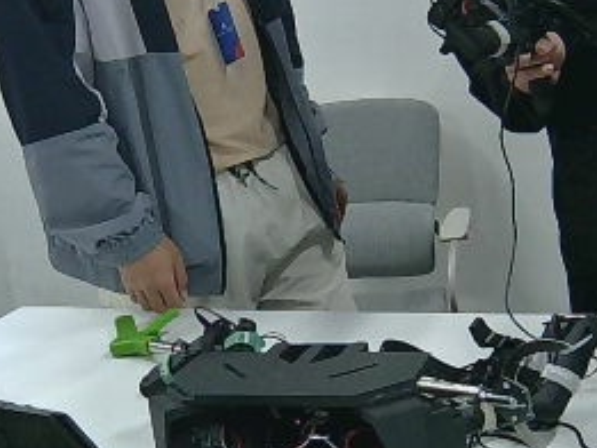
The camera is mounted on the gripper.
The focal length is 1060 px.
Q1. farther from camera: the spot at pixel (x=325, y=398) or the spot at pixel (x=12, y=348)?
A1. the spot at pixel (x=12, y=348)

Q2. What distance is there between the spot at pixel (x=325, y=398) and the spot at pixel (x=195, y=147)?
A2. about 0.79 meters

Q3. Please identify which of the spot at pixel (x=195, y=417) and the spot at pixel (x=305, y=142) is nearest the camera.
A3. the spot at pixel (x=195, y=417)

